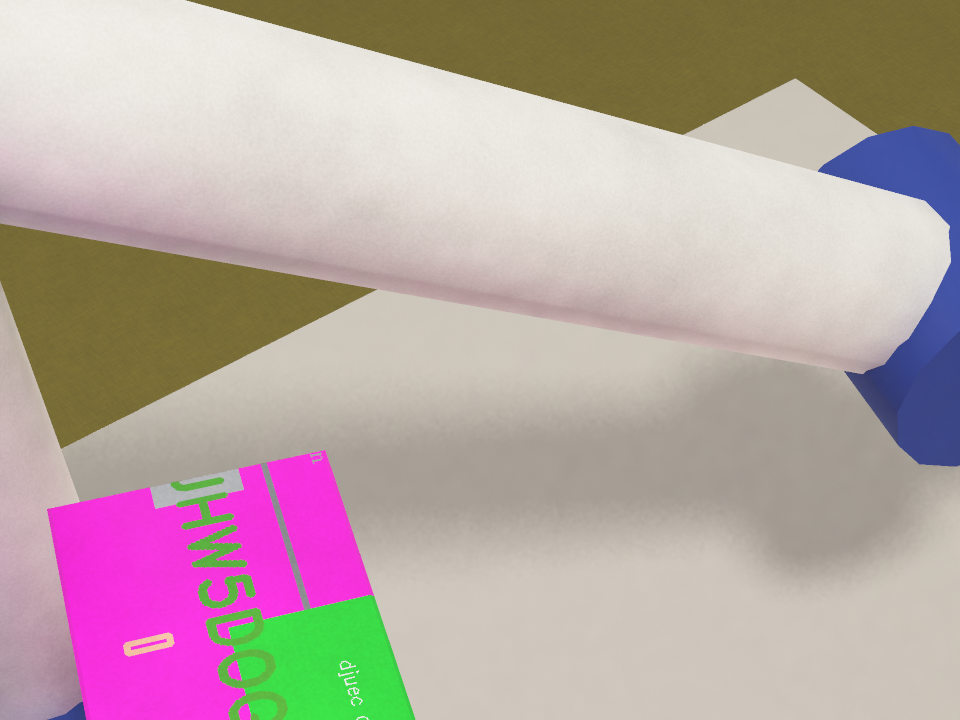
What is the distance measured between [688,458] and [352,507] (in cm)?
14.8

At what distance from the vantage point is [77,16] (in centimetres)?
36.9

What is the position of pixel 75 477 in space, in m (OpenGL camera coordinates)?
(-0.173, -0.050, -0.768)

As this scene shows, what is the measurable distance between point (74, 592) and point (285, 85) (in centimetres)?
12.0

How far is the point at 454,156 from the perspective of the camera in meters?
0.423

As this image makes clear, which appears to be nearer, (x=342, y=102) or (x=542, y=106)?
(x=342, y=102)

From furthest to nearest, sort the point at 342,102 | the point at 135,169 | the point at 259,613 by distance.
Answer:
the point at 342,102, the point at 135,169, the point at 259,613

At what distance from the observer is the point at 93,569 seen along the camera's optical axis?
14.22 inches

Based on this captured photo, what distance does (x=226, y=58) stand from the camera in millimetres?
389

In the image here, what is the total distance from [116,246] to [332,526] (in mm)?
1743

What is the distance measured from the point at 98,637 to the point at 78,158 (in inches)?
3.87

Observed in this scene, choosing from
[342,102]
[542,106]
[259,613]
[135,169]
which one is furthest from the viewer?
[542,106]

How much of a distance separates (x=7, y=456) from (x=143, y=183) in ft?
0.284

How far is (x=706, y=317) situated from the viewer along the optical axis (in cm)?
49.0

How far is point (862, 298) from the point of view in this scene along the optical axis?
514mm

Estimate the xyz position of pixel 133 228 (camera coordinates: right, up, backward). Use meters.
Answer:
(-0.075, 0.029, -0.391)

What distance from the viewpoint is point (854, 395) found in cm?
81.5

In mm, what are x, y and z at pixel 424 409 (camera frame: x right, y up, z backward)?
(-25, -22, -801)

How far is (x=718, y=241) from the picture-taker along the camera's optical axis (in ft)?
1.563

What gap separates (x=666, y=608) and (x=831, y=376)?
15.8 centimetres

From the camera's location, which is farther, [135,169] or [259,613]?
[135,169]

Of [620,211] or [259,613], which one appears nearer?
[259,613]

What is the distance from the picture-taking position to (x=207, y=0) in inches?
94.84
